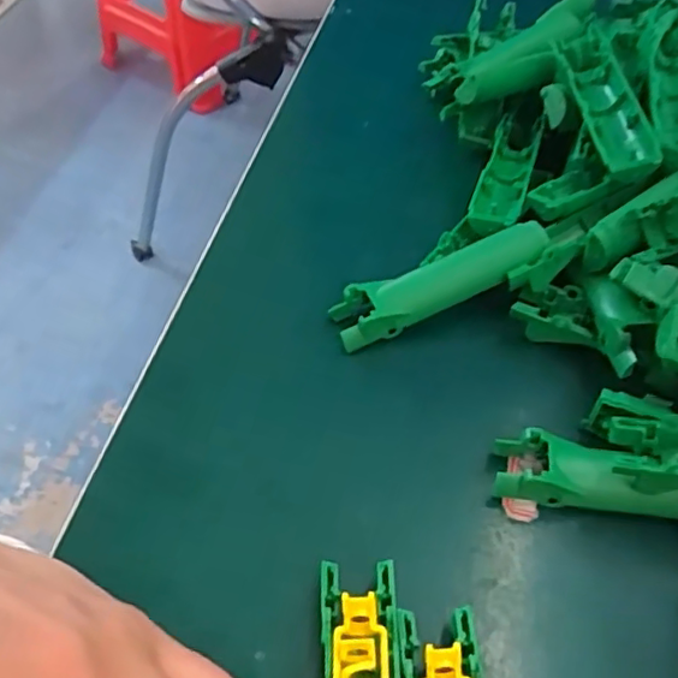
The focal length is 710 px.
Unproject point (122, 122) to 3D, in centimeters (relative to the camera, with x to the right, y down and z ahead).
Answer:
(-46.8, -46.8, 156.0)

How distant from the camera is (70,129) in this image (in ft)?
5.231

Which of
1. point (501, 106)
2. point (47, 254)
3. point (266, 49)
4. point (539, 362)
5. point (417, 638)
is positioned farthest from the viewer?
point (47, 254)

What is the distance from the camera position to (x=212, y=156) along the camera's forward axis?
1538 mm

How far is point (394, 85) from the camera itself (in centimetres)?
34.7

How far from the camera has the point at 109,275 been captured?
1.330 metres

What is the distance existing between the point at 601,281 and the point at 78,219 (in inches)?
51.61

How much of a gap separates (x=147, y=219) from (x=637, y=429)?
1.242m

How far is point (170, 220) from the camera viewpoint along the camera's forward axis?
55.37 inches

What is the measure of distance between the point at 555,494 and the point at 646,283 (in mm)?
67

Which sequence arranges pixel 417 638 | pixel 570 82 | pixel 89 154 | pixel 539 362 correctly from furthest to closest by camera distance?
pixel 89 154 > pixel 570 82 > pixel 539 362 > pixel 417 638

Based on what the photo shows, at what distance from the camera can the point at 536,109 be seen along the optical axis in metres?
0.300

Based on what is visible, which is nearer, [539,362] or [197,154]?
[539,362]

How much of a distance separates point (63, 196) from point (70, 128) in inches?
10.44

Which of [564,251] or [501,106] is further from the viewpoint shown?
[501,106]

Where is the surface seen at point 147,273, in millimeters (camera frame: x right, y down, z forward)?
(-352, -120, 1318)

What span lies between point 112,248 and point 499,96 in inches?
45.69

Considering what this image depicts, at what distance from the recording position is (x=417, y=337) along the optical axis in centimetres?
24.4

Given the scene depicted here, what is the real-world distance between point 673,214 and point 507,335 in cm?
6.7

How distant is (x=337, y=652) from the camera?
0.165 meters

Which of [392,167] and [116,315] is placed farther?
[116,315]

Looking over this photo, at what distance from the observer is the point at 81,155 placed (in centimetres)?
148.7

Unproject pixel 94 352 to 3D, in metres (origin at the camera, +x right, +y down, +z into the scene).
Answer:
(-0.417, 0.024, 1.224)
